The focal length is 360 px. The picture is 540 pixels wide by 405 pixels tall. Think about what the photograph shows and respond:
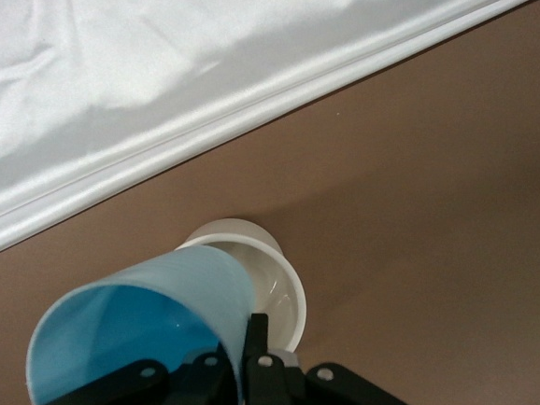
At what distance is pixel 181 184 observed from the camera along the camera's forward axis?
11.05 inches

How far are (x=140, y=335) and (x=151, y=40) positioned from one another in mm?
206

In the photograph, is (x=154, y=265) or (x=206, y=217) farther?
(x=206, y=217)

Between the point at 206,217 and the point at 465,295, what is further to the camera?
the point at 465,295

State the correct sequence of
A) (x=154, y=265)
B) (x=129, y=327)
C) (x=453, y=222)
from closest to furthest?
(x=154, y=265)
(x=129, y=327)
(x=453, y=222)

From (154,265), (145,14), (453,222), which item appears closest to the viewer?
(154,265)

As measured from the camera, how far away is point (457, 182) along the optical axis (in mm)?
292

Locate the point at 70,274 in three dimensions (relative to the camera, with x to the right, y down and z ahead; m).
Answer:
(-0.157, 0.057, 0.283)

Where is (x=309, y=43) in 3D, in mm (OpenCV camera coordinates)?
(30, -119, 271)

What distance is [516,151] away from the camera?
29.2 centimetres

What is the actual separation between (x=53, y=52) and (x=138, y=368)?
0.25 meters

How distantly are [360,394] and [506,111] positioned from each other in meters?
0.28

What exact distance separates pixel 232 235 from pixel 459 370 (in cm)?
24.9

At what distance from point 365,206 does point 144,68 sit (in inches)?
7.82

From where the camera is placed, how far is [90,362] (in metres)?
0.14

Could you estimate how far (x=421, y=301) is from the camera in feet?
0.99

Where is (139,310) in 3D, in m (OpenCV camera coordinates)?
(-0.065, 0.053, 0.178)

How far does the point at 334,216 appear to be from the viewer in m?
0.29

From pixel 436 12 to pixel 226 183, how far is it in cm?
20.6

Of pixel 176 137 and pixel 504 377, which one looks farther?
pixel 504 377

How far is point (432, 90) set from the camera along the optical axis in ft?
0.93

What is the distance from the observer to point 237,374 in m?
0.11

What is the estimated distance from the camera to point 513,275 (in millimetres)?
304
